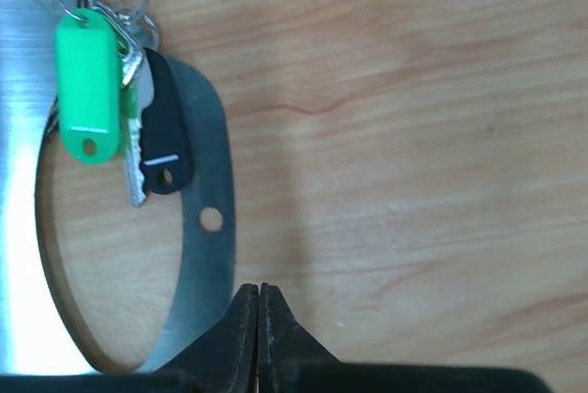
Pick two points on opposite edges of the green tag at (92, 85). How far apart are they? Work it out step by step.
True span ≈ 2.1 cm
Endpoints: (58, 87), (120, 84)
Span in the image = sqrt((120 - 58)^2 + (87 - 84)^2) = 62 px
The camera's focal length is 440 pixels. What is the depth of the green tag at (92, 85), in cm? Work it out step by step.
Depth = focal length * true span / span in the image = 440 * 2.1 / 62 = 14.9 cm
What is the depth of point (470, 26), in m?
0.144
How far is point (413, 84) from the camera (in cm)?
14.7
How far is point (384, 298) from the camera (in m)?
0.158
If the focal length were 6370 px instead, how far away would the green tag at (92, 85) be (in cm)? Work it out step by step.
Depth = focal length * true span / span in the image = 6370 * 2.1 / 62 = 215.8 cm
